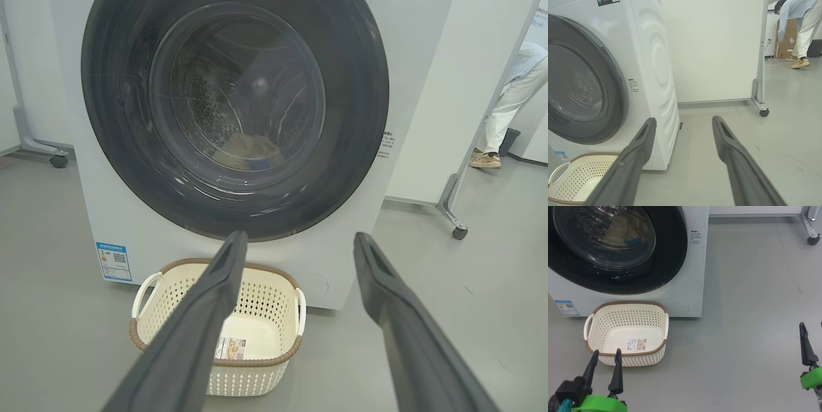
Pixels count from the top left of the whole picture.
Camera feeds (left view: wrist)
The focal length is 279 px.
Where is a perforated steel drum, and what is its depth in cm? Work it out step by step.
Position in the image: (202, 103)
Opposite edges: (153, 105), (323, 86)
Apparent size = sqrt((323 - 153)**2 + (105 - 86)**2) = 171 px
True size ~ 27.9 cm
Distance from the camera = focal length * true size / apparent size = 279 * 27.9 / 171 = 45.5 cm
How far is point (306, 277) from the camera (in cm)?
61.4
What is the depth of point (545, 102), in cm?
281.4
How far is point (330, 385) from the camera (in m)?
0.528
